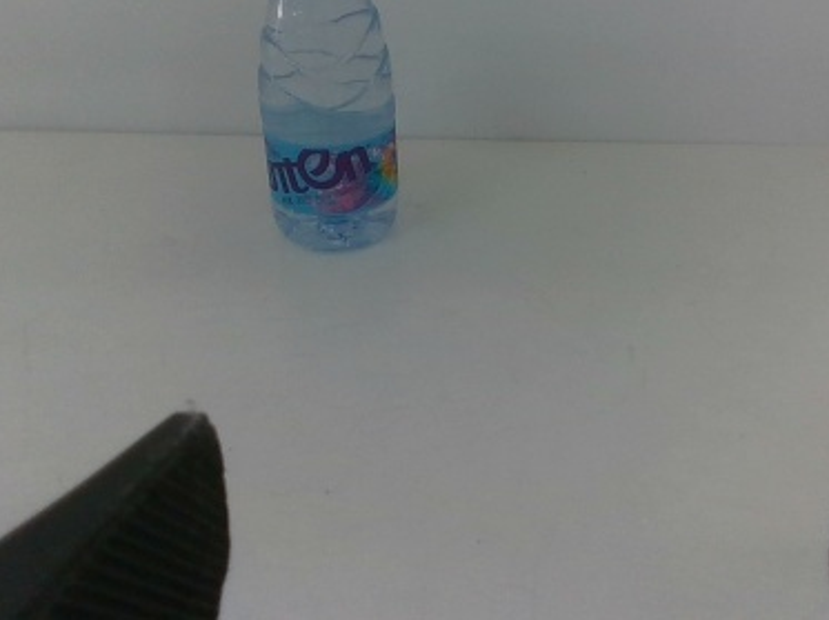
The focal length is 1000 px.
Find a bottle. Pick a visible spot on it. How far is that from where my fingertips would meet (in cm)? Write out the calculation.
Where the fingertips would meet: pixel (527, 496), depth ~ 11.9 cm
Bottle: pixel (325, 72), depth ~ 47.7 cm
Forward = object depth - fingertip depth = 47.7 - 11.9 = 35.8 cm
Right of the fingertips ~ -7.4 cm
Down from the fingertips ~ -10.5 cm
Straight-line distance = sqrt(forward**2 + right**2 + down**2) = sqrt(35.8**2 + (-7.4)**2 + (-10.5)**2) = 38.0 cm
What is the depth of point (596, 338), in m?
0.453
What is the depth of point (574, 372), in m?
0.432
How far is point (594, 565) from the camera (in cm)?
33.4
